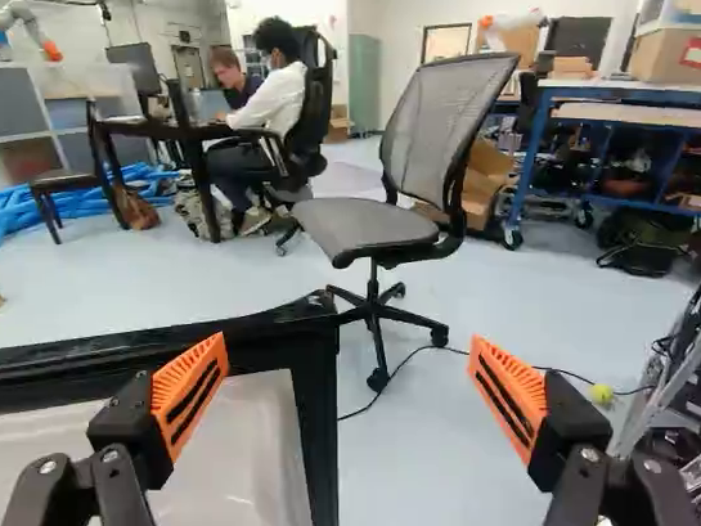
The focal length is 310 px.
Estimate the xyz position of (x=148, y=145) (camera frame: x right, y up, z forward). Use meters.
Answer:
(-2.273, 1.312, 3.461)

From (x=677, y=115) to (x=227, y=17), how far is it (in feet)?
24.008

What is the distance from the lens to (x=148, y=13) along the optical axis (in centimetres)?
593.0

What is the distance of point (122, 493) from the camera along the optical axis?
0.088 metres

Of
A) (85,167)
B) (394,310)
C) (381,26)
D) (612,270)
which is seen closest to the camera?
(394,310)

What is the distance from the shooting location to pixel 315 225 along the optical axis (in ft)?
3.482

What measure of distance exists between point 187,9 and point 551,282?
318.66 inches

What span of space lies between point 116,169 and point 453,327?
9.165 feet

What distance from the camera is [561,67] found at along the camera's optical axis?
180.8 cm

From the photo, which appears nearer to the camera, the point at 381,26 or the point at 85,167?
the point at 85,167

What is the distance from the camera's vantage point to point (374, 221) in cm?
107.3

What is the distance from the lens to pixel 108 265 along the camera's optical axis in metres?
1.952

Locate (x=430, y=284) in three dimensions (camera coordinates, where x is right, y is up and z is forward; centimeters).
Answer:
(45.3, -12.8, 175.1)

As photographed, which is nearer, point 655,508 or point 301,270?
point 655,508

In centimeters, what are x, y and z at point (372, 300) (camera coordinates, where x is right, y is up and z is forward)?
(9.2, -16.1, 130.0)

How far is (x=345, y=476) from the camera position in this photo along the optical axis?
0.848 meters

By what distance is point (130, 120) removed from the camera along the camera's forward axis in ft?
7.761

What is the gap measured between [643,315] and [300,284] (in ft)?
5.784

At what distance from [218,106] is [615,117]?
2408 millimetres

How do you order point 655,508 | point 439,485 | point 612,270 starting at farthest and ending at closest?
point 612,270, point 439,485, point 655,508

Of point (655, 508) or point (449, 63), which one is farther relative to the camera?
point (449, 63)

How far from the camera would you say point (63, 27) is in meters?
5.049

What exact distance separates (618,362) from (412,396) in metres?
0.884
